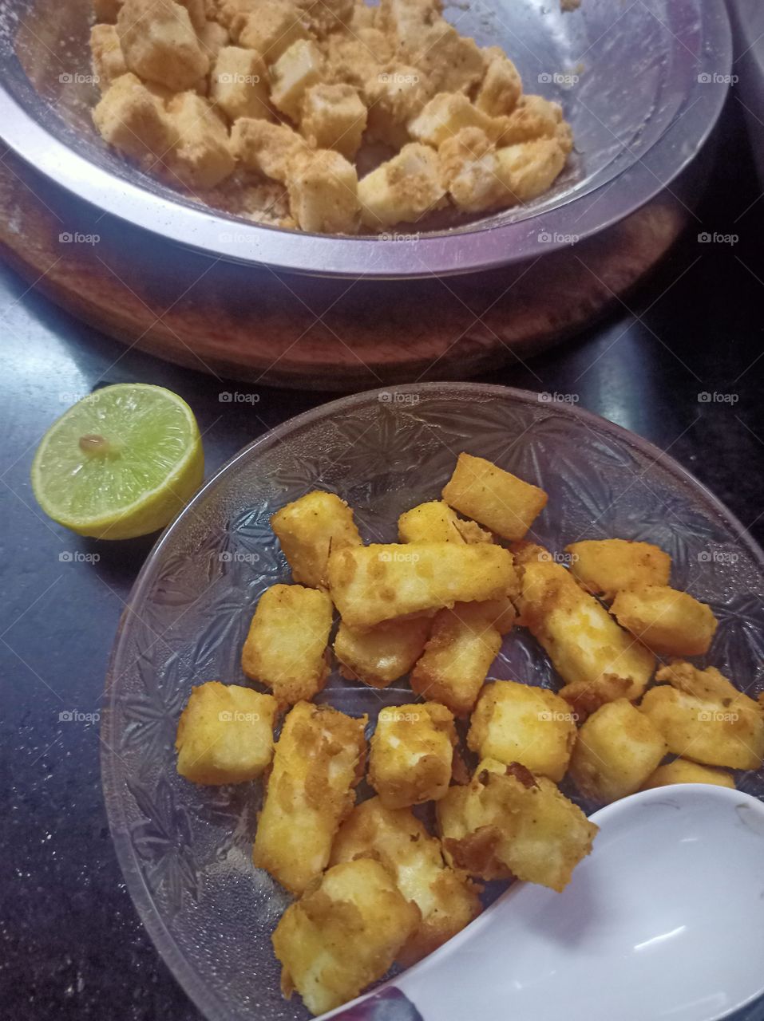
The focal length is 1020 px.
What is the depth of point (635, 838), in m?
0.214
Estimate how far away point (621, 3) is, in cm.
32.9
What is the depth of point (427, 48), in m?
0.316
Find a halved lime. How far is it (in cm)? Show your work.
Position in the image: (120, 463)
Edge pixels: (40, 503), (195, 422)
Apparent span = sqrt((195 - 40)**2 + (503 - 422)**2) = 175 px
Actual span ~ 4.3 cm
Depth = focal length * actual span / apparent span = 1020 * 4.3 / 175 = 25.1 cm
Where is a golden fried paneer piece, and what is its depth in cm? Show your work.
Position in the image: (307, 794)
Edge pixels: (283, 885), (332, 710)
Apparent span = sqrt((332 - 283)**2 + (885 - 710)**2) = 182 px
Actual span ~ 3.7 cm
Depth = focal length * actual span / apparent span = 1020 * 3.7 / 182 = 20.7 cm
